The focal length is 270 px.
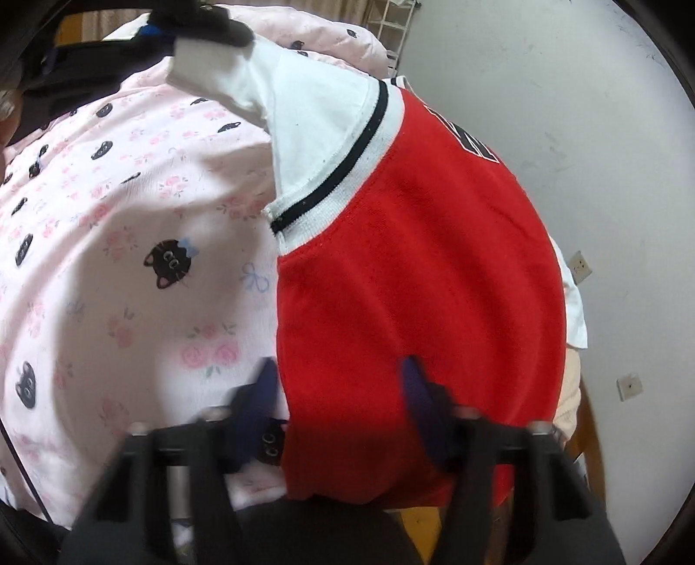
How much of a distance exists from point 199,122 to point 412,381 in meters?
0.333

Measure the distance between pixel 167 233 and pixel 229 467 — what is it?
138mm

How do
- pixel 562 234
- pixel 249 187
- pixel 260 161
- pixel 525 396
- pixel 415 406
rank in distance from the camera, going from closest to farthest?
1. pixel 415 406
2. pixel 525 396
3. pixel 249 187
4. pixel 260 161
5. pixel 562 234

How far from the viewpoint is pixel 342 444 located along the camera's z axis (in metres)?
0.092

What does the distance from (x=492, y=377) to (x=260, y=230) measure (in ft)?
0.485

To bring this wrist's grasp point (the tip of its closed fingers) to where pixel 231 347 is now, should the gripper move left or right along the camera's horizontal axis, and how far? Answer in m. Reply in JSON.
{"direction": "left", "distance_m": 0.058}

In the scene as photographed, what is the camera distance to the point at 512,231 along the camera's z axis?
122mm

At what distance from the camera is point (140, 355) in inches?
4.18

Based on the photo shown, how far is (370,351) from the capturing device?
103 millimetres

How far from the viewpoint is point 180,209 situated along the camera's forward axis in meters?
0.147

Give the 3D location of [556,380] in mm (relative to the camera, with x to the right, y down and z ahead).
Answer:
(130, 53, 116)

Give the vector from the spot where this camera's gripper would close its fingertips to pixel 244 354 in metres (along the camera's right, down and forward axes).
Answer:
(-0.051, -0.005, 0.001)

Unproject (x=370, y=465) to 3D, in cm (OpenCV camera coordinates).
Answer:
(1.2, 7.0, 9.2)

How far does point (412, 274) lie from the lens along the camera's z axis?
0.106 metres

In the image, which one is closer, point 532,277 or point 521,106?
point 532,277

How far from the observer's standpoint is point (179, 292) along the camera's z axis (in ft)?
0.409

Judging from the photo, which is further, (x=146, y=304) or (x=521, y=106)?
(x=521, y=106)

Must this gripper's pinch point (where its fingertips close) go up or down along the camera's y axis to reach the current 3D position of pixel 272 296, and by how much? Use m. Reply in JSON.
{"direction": "up", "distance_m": 0.035}

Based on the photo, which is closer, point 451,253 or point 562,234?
point 451,253

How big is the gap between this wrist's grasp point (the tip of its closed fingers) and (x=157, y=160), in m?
0.245

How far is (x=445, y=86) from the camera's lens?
3.610 feet

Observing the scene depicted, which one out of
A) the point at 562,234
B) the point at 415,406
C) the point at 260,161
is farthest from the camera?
the point at 562,234

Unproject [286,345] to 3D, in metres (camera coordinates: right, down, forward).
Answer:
(-0.021, 0.020, 0.101)

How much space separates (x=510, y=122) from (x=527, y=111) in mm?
107

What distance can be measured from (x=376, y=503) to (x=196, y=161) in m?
0.267

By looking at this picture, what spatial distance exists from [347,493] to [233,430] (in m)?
0.063

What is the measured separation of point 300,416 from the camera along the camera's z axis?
0.091m
